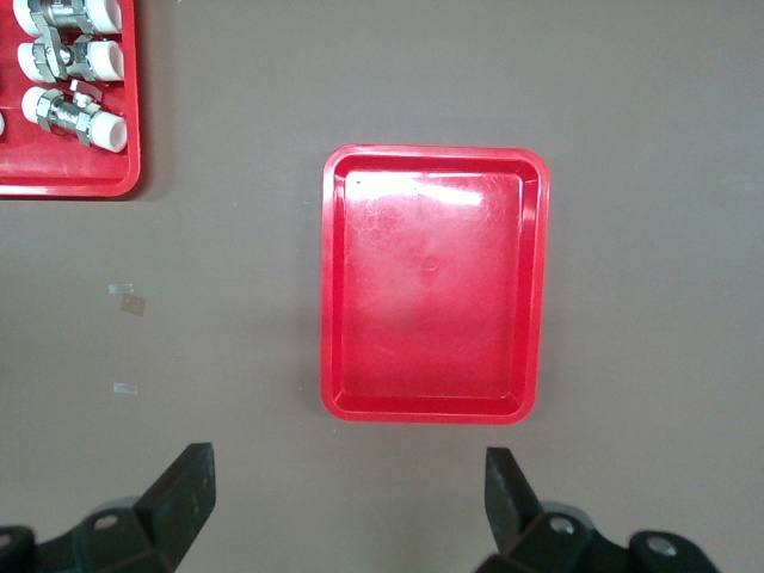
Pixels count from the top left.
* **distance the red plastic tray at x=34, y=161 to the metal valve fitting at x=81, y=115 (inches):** 4.4
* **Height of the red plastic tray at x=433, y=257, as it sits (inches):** 1.3
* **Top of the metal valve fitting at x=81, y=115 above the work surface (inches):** 2.0
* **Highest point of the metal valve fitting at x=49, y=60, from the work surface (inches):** 2.5
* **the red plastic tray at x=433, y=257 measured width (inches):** 10.4
